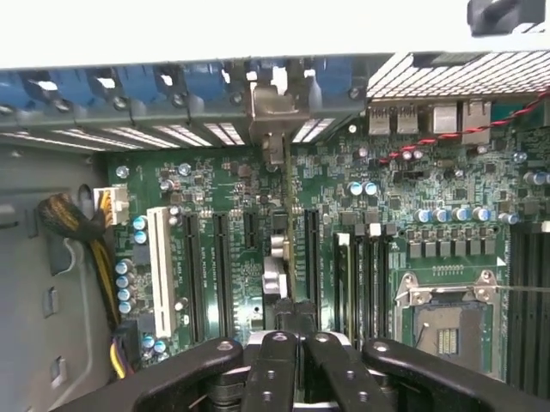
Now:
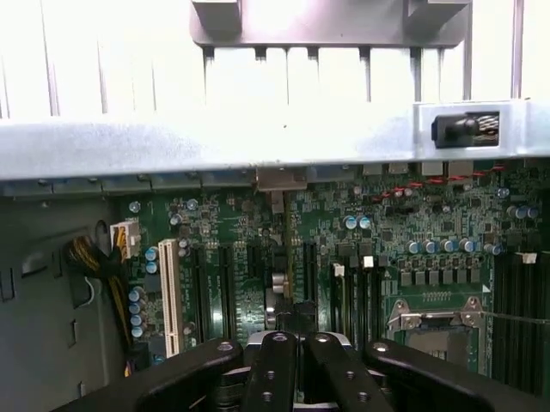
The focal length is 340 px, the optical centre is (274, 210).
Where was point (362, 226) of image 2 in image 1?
[368, 192]
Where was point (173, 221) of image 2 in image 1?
[163, 187]
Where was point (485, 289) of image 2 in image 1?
[500, 262]
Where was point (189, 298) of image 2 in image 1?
[181, 271]
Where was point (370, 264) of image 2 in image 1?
[377, 233]
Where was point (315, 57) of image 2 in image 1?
hidden
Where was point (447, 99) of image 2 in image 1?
hidden
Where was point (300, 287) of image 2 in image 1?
[301, 259]
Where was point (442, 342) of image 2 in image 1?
[453, 319]
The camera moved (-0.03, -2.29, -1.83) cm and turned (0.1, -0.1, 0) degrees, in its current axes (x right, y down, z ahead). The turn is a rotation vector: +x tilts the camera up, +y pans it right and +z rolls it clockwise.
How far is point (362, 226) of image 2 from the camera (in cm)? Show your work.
Match in image 1: (368, 192)
Lens distortion: small
With the camera's turn undone = (368, 192) rotated by (-0.1, 0.1, 0) degrees = (369, 193)
Parallax in y = 193 - 226 = -33 px
Pixels from centre = 193 - 210 = -17 px
Depth = (focal length * move down - pixels from centre * move ahead) / parallax = (340 * (-2.29) - (-17) * (-1.83)) / (-33) = (-778.6 - 31.11) / (-33) = -809.71 / (-33) = 24.5 cm
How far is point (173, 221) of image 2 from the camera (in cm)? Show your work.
Match in image 1: (163, 187)
Lens distortion: small
With the camera's turn undone = (163, 187) rotated by (-0.1, 0.1, 0) degrees = (164, 188)
Parallax in y = 188 - 221 = -33 px
Pixels from centre = 188 - 210 = -22 px
Depth = (focal length * move down - pixels from centre * move ahead) / parallax = (340 * (-2.29) - (-22) * (-1.83)) / (-33) = (-778.6 - 40.26) / (-33) = -818.86 / (-33) = 24.8 cm
